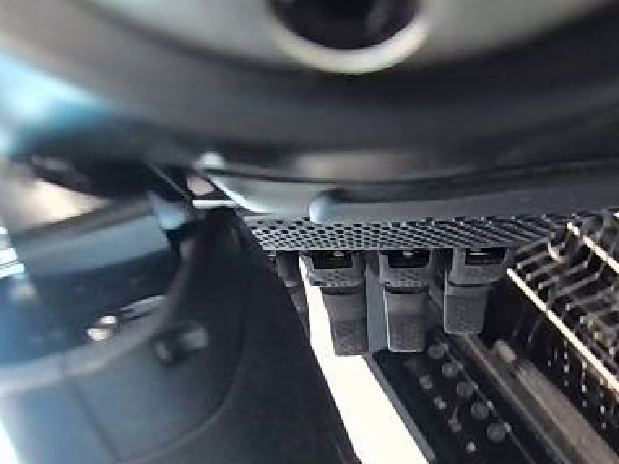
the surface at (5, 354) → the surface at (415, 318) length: 132 millimeters
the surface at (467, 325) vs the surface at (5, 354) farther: the surface at (467, 325)
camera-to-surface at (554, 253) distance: 569 millimeters
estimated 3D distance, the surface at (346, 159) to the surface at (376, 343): 148 millimeters
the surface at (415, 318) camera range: 167 millimeters
